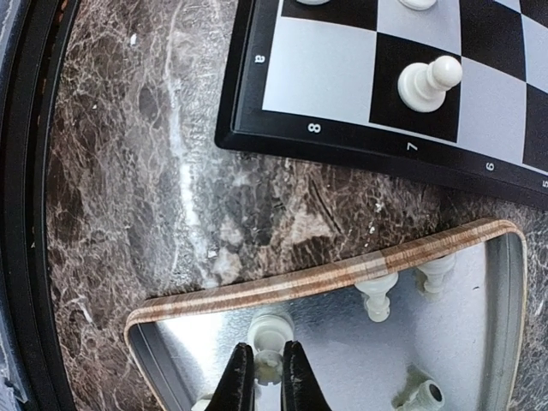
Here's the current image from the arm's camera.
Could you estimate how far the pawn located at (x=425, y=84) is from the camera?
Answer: 7.0 centimetres.
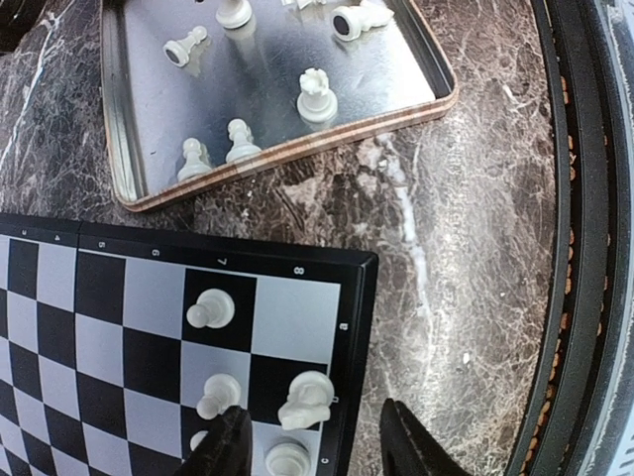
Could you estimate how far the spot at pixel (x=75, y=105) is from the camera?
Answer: 16.4 centimetres.
